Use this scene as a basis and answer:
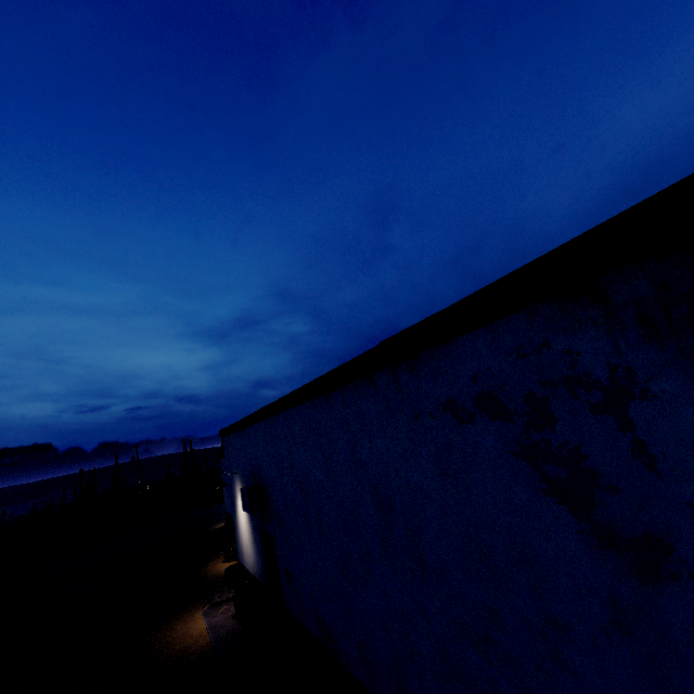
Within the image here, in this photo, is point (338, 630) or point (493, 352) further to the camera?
point (338, 630)

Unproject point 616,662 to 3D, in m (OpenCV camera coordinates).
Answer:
(1.64, 1.92, 2.12)

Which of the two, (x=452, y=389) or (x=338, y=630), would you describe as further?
(x=338, y=630)

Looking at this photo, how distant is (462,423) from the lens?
3023 millimetres

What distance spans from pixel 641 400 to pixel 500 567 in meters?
1.75

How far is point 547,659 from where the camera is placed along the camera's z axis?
250 centimetres

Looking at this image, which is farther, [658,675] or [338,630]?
[338,630]

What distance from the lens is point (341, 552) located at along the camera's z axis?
5.14 meters

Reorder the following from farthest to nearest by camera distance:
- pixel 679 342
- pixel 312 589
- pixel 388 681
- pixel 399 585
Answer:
pixel 312 589 > pixel 388 681 > pixel 399 585 > pixel 679 342

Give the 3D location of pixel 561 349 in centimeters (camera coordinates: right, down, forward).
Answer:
(141, 2, 228)

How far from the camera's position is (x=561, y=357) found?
2279mm

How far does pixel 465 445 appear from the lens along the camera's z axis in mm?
3008

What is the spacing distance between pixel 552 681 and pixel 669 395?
7.34 ft

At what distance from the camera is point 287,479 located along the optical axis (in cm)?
691

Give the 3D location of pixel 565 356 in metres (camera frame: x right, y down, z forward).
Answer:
(1.42, 0.06, 2.26)

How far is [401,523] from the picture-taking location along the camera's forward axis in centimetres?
385

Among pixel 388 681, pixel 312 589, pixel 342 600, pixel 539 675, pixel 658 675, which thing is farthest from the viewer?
pixel 312 589

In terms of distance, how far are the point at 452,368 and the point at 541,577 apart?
164cm

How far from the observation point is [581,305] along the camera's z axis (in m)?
2.15

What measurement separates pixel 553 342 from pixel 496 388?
577mm

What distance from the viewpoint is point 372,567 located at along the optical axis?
4422 millimetres

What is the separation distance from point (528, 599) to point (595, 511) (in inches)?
38.6

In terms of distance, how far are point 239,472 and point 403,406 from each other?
853cm
